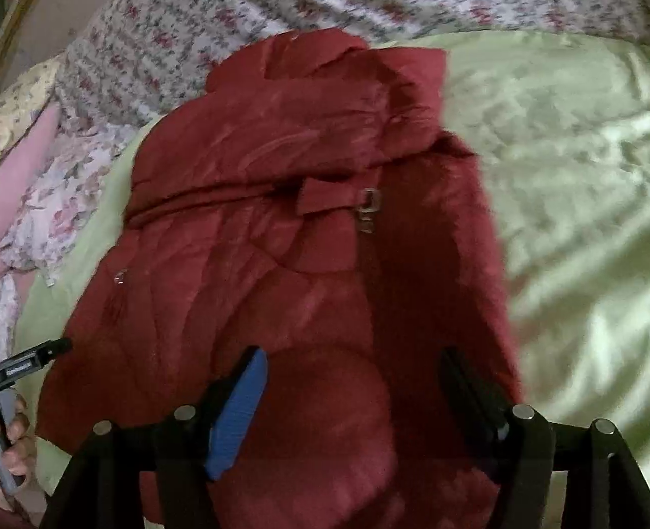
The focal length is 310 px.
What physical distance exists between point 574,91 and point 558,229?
24.5 centimetres

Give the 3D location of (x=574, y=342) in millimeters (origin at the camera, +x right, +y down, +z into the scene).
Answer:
(140, 44, 129)

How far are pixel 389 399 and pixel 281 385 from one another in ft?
0.196

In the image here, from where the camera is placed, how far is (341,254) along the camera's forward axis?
8.64 inches

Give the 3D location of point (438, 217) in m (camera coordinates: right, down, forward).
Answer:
(0.071, -0.029, 0.184)

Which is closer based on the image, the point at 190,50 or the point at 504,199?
the point at 504,199

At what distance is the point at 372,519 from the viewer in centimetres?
10.0

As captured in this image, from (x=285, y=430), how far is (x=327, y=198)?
7.03 inches

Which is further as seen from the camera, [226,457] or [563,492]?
[563,492]

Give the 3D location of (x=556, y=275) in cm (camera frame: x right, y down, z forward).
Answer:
(15.3, 0.7, 16.5)

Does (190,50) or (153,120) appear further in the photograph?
(153,120)

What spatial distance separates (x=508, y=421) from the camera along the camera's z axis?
6.4cm

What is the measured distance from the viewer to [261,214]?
0.287m

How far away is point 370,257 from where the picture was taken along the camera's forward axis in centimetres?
20.8

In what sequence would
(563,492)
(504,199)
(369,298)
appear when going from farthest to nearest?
(504,199) > (369,298) > (563,492)

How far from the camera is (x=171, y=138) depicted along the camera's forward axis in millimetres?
347

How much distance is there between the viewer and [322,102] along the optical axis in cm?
27.9

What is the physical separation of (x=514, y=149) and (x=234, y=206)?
289mm

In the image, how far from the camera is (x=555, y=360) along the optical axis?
132 millimetres

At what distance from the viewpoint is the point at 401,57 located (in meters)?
0.281

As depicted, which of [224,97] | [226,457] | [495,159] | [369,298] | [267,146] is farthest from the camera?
[224,97]

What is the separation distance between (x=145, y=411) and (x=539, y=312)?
1.013 feet

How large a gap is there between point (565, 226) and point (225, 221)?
30.9cm
